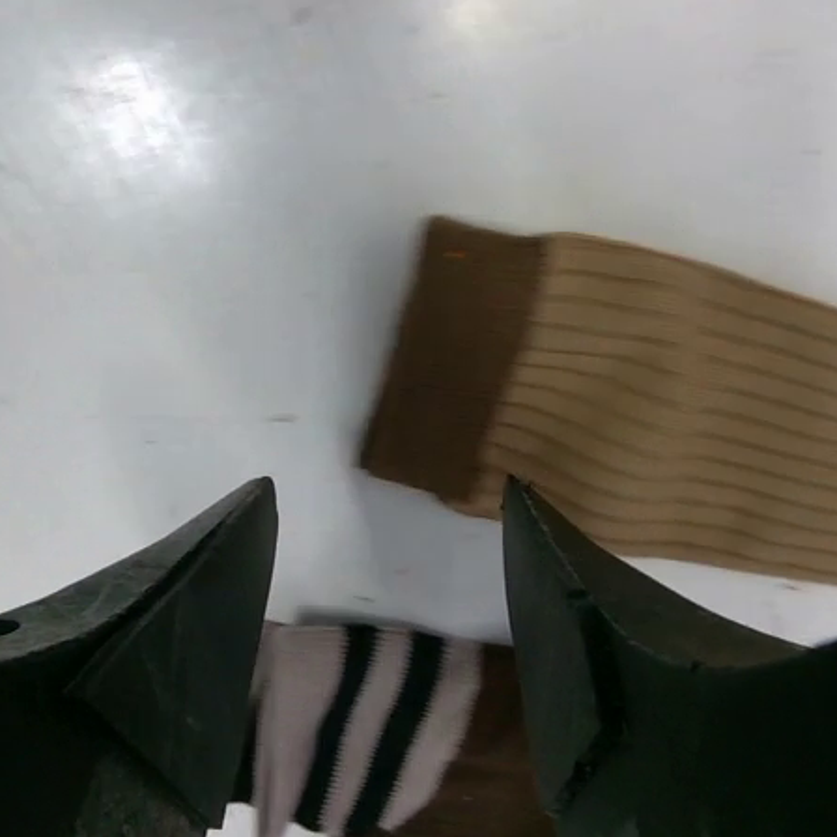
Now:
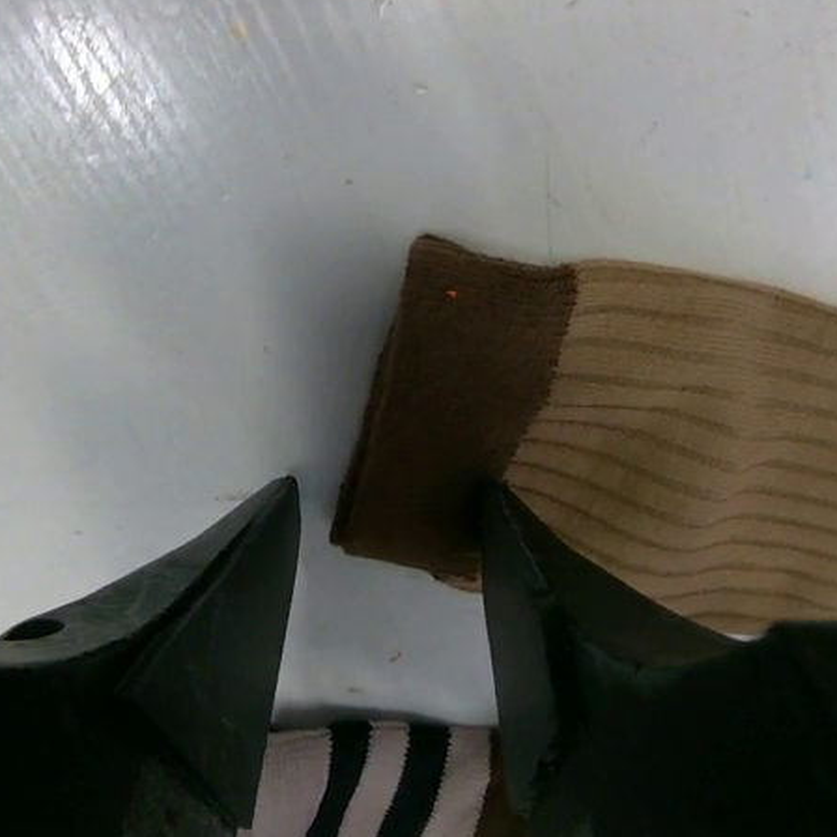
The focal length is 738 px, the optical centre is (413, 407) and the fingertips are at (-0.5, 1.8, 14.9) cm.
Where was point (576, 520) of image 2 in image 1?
[556, 451]
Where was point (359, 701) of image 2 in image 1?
[371, 605]
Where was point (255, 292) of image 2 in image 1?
[305, 249]
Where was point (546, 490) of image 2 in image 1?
[530, 422]
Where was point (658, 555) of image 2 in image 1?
[625, 482]
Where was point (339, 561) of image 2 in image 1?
[363, 481]
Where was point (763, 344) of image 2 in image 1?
[700, 307]
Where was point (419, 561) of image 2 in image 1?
[427, 485]
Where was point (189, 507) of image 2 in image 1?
[244, 424]
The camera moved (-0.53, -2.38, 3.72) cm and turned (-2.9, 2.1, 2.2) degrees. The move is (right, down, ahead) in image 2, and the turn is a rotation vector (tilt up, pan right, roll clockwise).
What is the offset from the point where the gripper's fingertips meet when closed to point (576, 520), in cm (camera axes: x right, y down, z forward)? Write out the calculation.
In image 1: (556, 451)
Lens distortion: small
With the camera's turn undone = (556, 451) rotated by (2.9, -2.1, -2.2) degrees = (529, 408)
Parallax in y = 408 - 520 = -112 px
Pixels from centre = 408 - 407 = 1 px
Depth = (focal length * move down - pixels from centre * move ahead) / parallax = (738 * (-2.38) - 1 * 3.72) / (-112) = (-1756.44 - 3.72) / (-112) = -1760.16 / (-112) = 15.7 cm
Right of the camera = (x - centre x) * depth / focal length = (576 - 413) * 15.7 / 738 = 3.5 cm
Down from the camera = (y - centre y) * depth / focal length = (520 - 407) * 15.7 / 738 = 2.4 cm
From the fingertips = (right, down, depth) - fingertips = (3.5, 2.4, 15.7) - (-0.5, 1.8, 14.9) = (4.0, 0.6, 0.8) cm
Is that point where the fingertips would close? maybe
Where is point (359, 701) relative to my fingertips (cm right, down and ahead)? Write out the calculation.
In image 1: (371, 605)
Lens distortion: small
With the camera's turn undone = (371, 605) rotated by (2.9, -2.1, -2.2) degrees = (351, 568)
Parallax in y = 568 - 701 = -133 px
Pixels from centre = 568 - 407 = 161 px
Depth = (focal length * move down - pixels from centre * move ahead) / parallax = (738 * (-2.38) - 161 * 3.72) / (-133) = (-1756.44 - 598.92) / (-133) = -2355.36 / (-133) = 17.7 cm
Right of the camera = (x - centre x) * depth / focal length = (359 - 413) * 17.7 / 738 = -1.3 cm
Down from the camera = (y - centre y) * depth / focal length = (701 - 407) * 17.7 / 738 = 7.1 cm
From the fingertips = (right, down, depth) - fingertips = (-1.3, 7.1, 17.7) - (-0.5, 1.8, 14.9) = (-0.8, 5.3, 2.8) cm
Is that point where the fingertips would close? no
